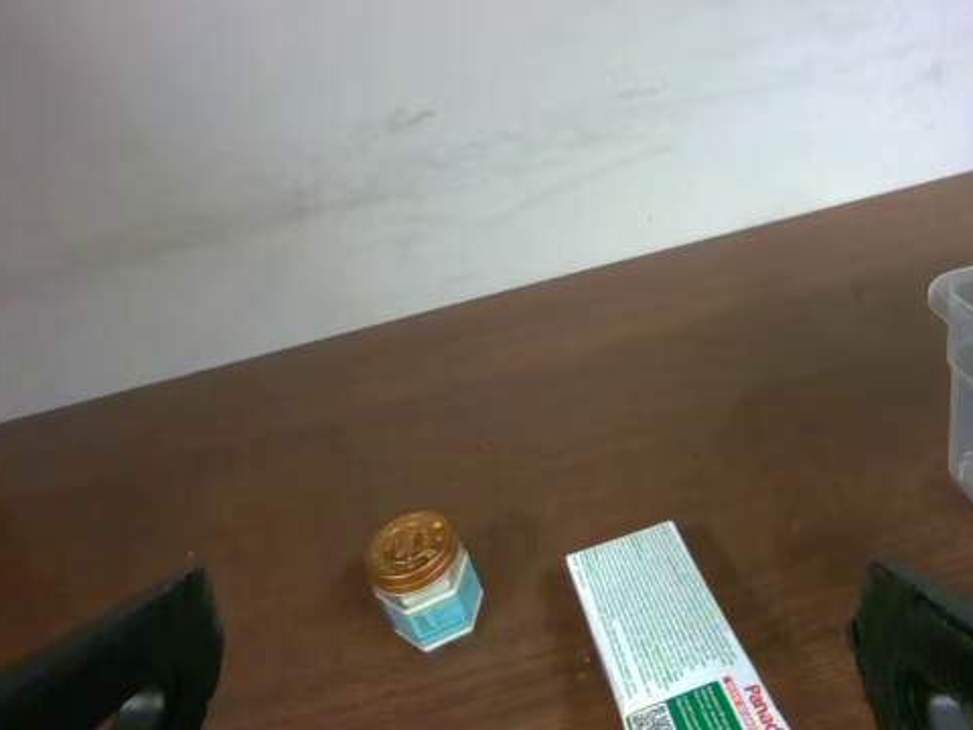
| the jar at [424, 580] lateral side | left |
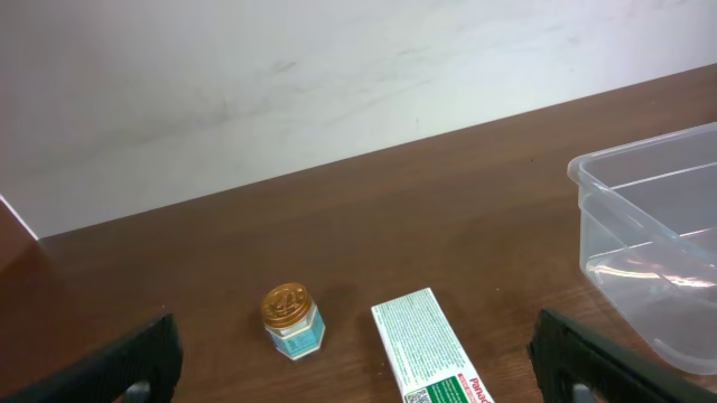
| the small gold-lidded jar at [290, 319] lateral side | left |
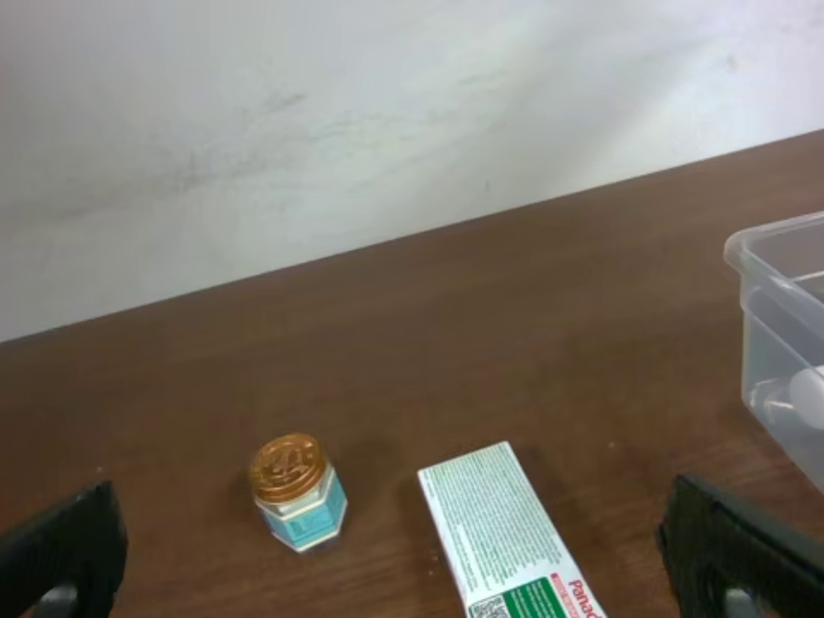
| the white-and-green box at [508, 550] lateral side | right |
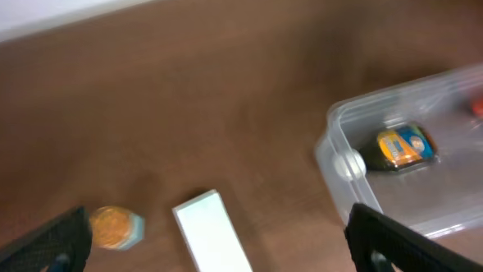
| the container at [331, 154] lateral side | right |
